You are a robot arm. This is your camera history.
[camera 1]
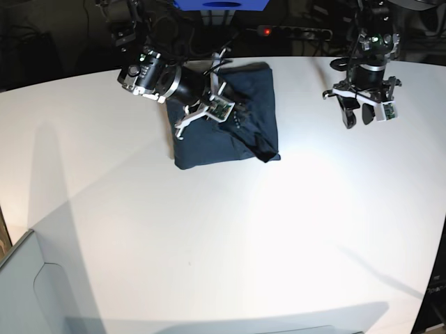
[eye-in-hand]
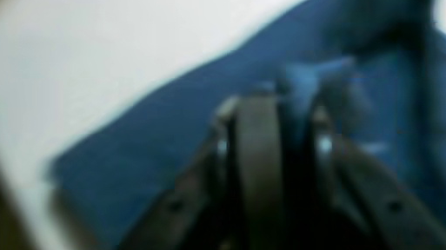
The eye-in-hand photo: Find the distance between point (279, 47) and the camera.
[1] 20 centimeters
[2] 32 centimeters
[1] 20 centimeters
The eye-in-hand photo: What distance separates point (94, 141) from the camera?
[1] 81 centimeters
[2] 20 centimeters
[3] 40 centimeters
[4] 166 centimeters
[2] 20 centimeters
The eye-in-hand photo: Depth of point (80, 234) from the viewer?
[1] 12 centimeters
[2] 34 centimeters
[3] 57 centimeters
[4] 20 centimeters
[4] 20 centimeters
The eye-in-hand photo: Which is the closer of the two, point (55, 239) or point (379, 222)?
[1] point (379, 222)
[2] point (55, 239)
[1] point (379, 222)
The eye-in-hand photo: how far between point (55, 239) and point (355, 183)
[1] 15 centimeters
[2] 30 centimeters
[1] 15 centimeters
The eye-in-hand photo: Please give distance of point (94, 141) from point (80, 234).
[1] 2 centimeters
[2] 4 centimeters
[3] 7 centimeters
[2] 4 centimeters
